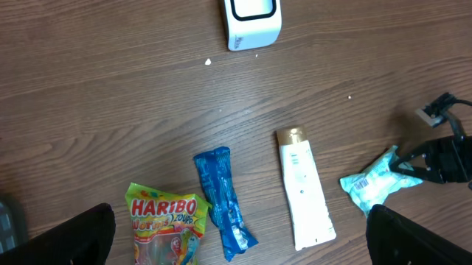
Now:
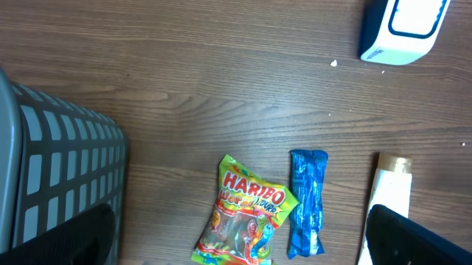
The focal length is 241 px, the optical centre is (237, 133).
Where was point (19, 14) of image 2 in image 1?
out of view
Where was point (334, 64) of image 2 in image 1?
[208, 62]
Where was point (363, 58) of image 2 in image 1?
[232, 49]
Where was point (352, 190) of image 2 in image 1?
[267, 173]
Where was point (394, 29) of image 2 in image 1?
[239, 15]
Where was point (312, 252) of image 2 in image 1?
[242, 247]
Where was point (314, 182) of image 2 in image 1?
[222, 179]
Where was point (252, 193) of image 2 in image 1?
[161, 212]
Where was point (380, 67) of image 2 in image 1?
[252, 52]
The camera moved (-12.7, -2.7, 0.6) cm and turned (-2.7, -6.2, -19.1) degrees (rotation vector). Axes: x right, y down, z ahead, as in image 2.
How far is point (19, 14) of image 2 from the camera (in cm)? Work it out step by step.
Same point in image 1: out of view, so can't triangulate
Depth ≈ 39.4 cm
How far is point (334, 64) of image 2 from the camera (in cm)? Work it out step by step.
Same point in image 1: (208, 62)
Lens distortion: small
Without the rotation = (208, 62) rotated by (2.7, 6.2, 19.1) degrees = (261, 48)
Shift in x = 261 - 334 = -73 px
Pixels from centre = 261 - 237 = 24 px
Depth = (focal length · move right - pixels from centre · move ahead) / shift = (241 · (-12.7) - 24 · 0.6) / (-73) = (-3060.7 - 14.4) / (-73) = -3075.1 / (-73) = 42.1 cm
